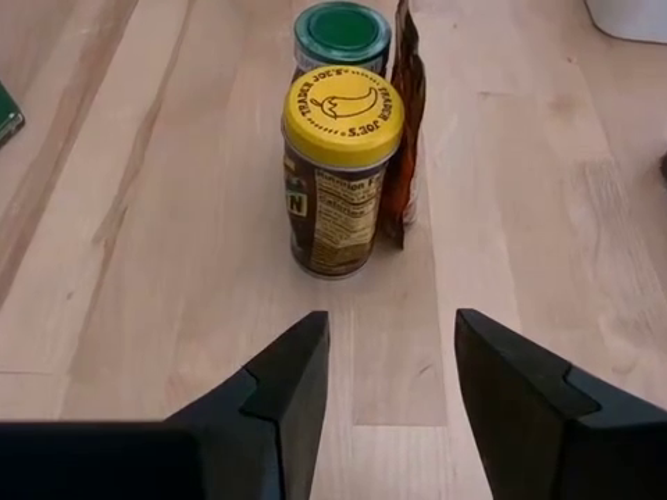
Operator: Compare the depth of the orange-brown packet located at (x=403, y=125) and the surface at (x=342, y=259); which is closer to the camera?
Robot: the orange-brown packet located at (x=403, y=125)
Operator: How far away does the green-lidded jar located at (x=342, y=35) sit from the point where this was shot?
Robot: approx. 8.0in
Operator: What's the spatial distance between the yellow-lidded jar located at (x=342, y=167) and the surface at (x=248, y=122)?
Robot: approx. 6.5in
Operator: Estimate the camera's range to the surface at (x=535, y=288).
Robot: approx. 10.3in
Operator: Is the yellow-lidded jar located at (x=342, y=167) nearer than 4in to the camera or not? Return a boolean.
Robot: false
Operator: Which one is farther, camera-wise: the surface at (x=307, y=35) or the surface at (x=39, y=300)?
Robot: the surface at (x=39, y=300)
